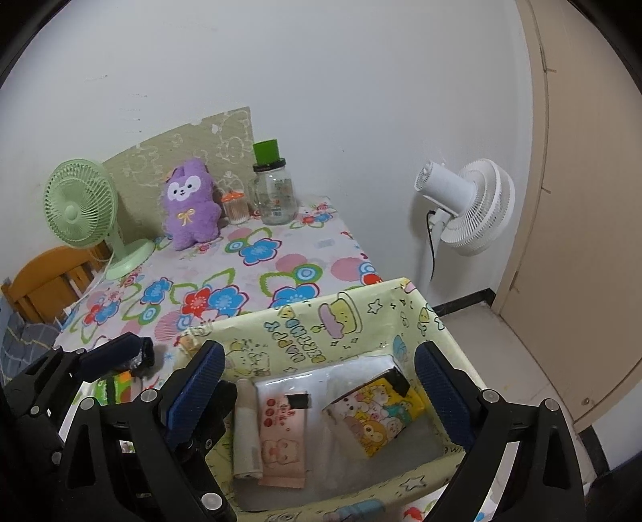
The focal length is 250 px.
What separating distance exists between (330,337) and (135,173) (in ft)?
2.235

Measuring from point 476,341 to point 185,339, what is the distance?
4.113ft

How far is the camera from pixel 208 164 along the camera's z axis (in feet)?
1.812

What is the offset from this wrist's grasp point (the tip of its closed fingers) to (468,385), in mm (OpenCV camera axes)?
(53, 4, -58)

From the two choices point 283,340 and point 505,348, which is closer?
point 283,340

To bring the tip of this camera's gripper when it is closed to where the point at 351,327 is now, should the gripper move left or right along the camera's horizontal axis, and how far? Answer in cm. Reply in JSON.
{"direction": "right", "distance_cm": 2.7}

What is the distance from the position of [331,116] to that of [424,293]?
0.793 metres

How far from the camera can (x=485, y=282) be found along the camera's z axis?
1056 millimetres

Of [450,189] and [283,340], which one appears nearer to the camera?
[283,340]

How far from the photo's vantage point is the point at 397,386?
18.2 centimetres

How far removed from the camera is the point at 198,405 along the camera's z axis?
8.0cm

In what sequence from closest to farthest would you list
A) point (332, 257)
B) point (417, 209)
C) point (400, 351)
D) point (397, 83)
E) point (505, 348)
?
point (400, 351) → point (332, 257) → point (397, 83) → point (417, 209) → point (505, 348)

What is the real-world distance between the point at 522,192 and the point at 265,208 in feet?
3.512

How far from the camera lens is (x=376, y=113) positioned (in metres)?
0.552

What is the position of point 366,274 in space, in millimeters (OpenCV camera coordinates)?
(70, -1, 367)

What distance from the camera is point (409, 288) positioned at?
0.192 metres

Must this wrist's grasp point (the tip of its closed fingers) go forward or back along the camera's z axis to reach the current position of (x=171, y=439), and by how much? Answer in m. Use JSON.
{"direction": "back", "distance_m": 0.074}

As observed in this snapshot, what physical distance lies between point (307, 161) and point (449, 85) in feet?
1.700

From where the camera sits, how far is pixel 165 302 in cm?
36.8

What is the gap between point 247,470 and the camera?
0.457 feet

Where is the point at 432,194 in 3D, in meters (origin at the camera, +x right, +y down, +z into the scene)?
(0.289, -0.205, 0.559)

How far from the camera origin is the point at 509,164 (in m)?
0.687

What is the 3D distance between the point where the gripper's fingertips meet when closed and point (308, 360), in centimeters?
10.0

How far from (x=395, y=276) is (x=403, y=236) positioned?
0.547ft

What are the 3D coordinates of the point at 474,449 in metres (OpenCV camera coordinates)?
(0.042, 0.047, 0.044)

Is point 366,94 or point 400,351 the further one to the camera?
point 366,94

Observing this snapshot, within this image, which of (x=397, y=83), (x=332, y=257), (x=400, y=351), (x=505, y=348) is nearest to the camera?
(x=400, y=351)
